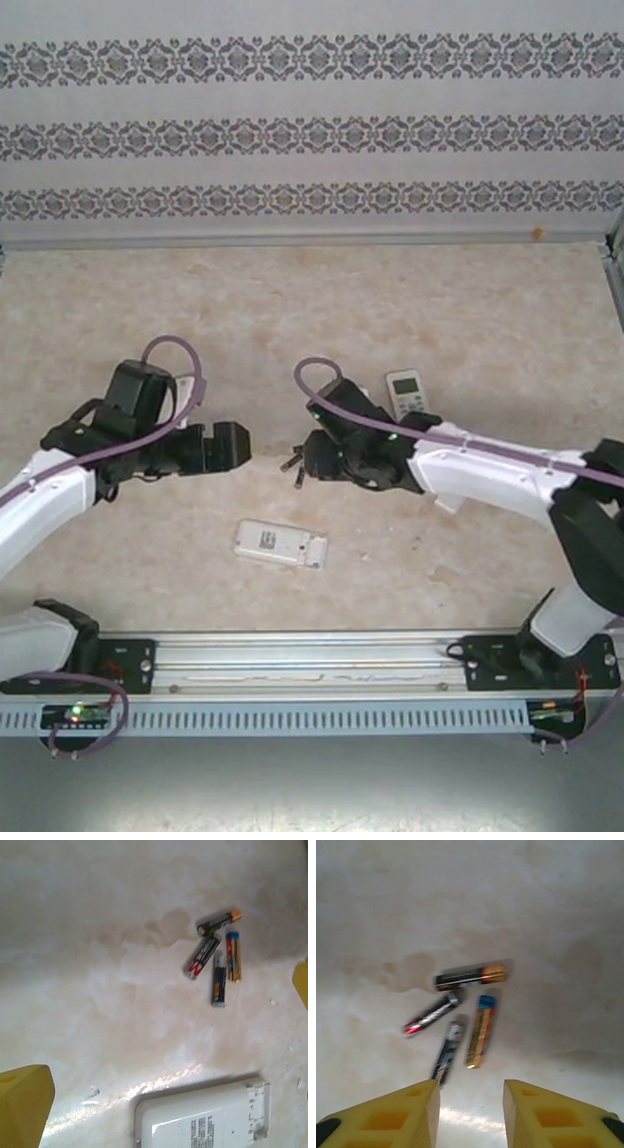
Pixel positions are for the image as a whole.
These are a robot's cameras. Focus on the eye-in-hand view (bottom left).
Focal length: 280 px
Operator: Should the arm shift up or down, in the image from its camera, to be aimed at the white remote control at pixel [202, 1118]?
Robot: down
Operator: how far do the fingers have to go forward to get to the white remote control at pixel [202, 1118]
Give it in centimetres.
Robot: 7.3
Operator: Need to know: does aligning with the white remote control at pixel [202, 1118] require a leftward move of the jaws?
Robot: no
